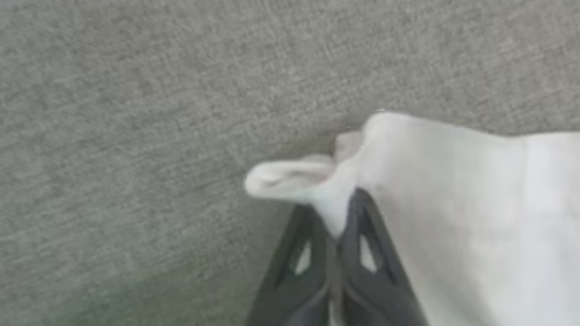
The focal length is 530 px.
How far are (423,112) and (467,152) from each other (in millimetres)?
13

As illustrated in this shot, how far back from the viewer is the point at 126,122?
10.2cm

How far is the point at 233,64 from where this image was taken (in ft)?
0.342

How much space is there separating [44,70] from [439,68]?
77 millimetres

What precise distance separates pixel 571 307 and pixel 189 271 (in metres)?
0.083

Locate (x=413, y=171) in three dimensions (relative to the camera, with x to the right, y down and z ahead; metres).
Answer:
(0.026, 0.002, 0.108)

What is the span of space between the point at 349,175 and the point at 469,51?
37 mm

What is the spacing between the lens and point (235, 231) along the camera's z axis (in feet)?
0.339

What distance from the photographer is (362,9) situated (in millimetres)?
107

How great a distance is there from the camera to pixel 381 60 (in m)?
0.107

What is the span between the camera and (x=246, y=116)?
0.104 m

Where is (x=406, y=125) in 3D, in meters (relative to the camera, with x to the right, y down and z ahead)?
(0.024, -0.008, 0.107)

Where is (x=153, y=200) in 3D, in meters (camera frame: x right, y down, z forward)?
(-0.026, 0.007, 0.102)

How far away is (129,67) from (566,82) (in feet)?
0.298

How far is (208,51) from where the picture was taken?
104 mm

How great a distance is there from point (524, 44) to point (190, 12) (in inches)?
2.75

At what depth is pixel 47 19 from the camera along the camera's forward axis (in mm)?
101

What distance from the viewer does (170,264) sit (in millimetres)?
102
